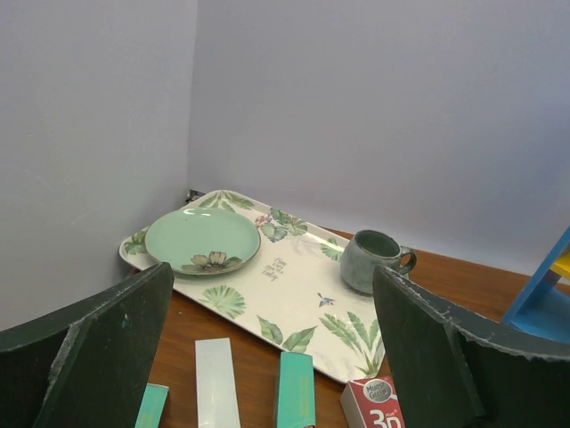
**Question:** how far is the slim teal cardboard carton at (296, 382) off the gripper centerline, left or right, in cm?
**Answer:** Right: 1.4 centimeters

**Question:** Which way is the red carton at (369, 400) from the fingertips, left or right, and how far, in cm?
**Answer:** Right: 9.8 centimeters

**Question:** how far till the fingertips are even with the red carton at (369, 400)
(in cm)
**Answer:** Around 2.4 centimeters

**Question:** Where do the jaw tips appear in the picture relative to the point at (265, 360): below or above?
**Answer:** Above

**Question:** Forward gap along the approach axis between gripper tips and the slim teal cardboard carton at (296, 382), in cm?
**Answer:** Around 3.8 centimeters

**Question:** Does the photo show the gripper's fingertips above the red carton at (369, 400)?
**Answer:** Yes

